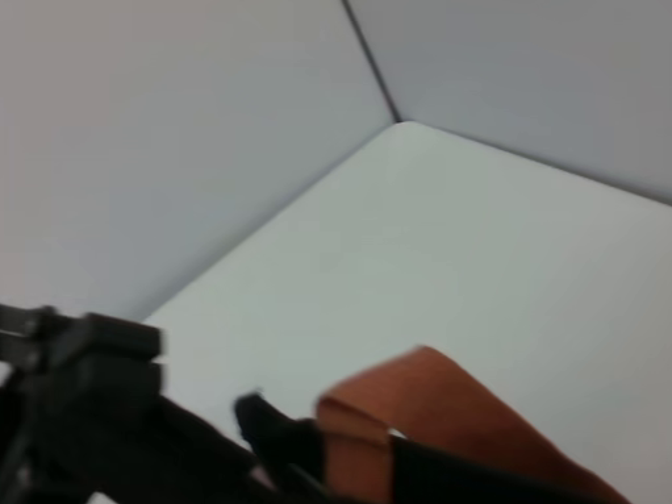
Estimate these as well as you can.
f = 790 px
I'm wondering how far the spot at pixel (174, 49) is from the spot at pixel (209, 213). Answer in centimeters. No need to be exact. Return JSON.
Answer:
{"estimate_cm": 15}
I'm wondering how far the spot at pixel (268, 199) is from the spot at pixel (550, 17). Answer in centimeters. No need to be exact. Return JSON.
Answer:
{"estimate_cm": 33}
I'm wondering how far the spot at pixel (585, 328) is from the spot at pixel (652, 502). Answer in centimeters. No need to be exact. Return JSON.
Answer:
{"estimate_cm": 12}
